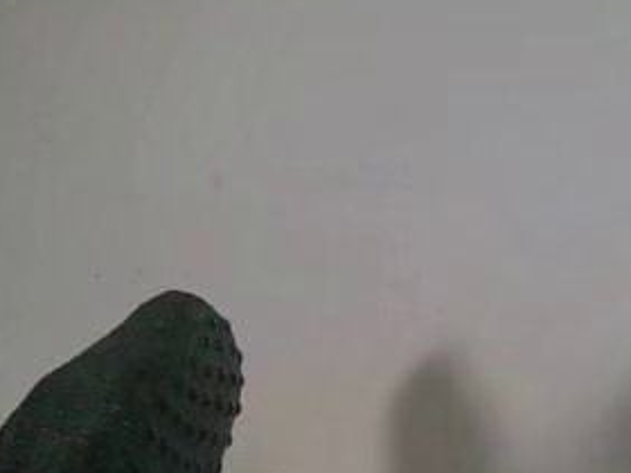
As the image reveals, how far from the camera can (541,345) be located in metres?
0.132

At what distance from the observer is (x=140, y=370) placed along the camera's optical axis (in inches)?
3.14

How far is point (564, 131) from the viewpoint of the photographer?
16.1 centimetres

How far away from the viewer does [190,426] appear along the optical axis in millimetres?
89

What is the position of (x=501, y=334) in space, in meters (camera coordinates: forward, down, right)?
(0.139, 0.015, 0.029)

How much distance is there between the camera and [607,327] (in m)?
0.127

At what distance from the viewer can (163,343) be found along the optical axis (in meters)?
0.087

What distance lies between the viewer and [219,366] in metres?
0.098

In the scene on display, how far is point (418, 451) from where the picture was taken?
0.437 feet

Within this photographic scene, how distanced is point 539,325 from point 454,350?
1.5cm

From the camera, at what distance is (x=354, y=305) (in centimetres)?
16.4

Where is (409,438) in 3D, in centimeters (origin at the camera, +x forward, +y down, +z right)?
(13.6, 3.0, 1.4)

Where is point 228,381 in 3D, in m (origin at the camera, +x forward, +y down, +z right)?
(0.102, 0.016, -0.009)
